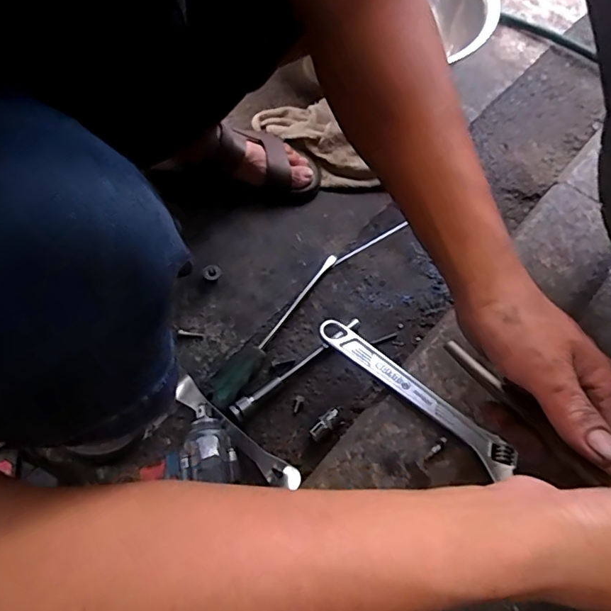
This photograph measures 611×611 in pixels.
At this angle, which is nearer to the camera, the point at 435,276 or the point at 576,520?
the point at 576,520

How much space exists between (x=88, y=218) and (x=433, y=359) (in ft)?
1.520

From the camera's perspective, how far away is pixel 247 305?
628mm

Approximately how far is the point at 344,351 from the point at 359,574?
365mm

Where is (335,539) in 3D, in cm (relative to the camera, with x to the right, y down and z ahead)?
(1.3, 9.9, 19.9)

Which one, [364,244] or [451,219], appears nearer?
[451,219]

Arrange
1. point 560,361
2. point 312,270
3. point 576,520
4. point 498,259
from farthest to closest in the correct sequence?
point 312,270 → point 498,259 → point 560,361 → point 576,520

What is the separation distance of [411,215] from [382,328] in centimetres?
28.8

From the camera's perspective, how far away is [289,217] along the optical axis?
0.690 m

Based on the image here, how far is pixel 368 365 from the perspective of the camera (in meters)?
0.544

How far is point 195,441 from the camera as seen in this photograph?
0.482m

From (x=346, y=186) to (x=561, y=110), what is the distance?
409mm

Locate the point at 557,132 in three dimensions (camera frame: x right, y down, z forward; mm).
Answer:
(404, -277, 829)

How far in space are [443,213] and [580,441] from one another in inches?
6.33

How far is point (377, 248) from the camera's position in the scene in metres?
0.686

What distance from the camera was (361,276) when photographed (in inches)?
26.22

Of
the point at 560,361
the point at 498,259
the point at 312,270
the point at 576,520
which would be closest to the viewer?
the point at 576,520

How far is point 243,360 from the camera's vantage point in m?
0.578

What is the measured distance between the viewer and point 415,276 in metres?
0.670

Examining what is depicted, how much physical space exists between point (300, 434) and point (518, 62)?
30.33 inches

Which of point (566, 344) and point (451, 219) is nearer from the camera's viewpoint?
point (566, 344)

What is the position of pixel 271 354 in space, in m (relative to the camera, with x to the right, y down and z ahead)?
(-0.044, 0.062, 0.594)

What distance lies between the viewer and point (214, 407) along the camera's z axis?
0.535 m
